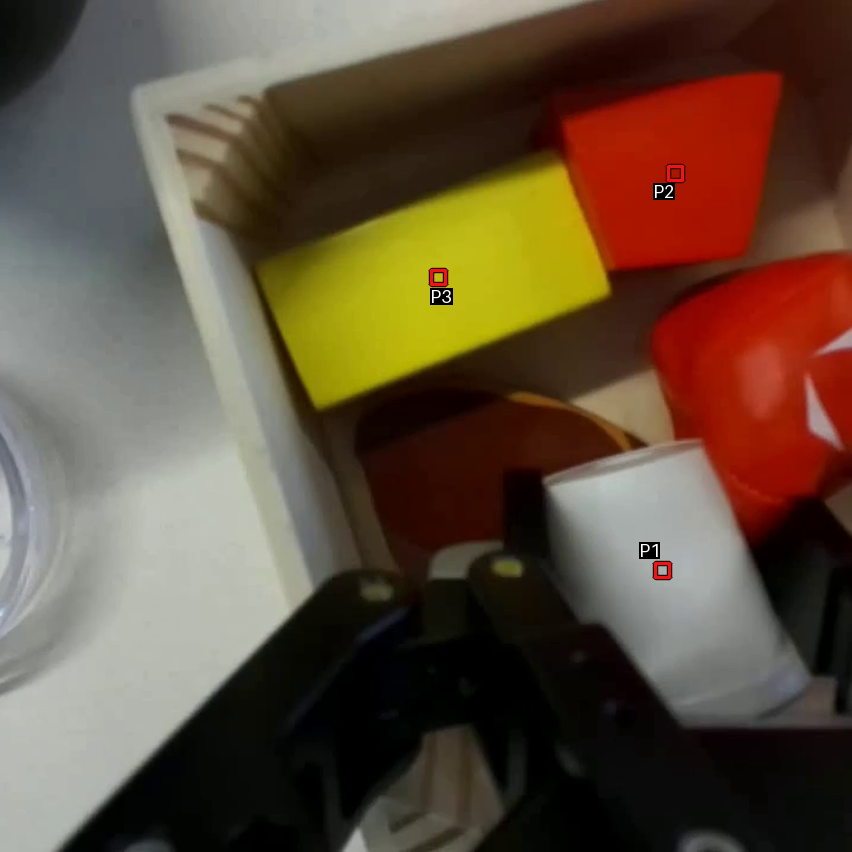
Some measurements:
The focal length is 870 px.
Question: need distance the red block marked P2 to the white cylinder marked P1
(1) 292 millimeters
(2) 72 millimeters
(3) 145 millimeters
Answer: (2) 72 millimeters

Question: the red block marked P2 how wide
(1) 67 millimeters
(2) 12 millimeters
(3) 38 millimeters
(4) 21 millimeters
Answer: (3) 38 millimeters

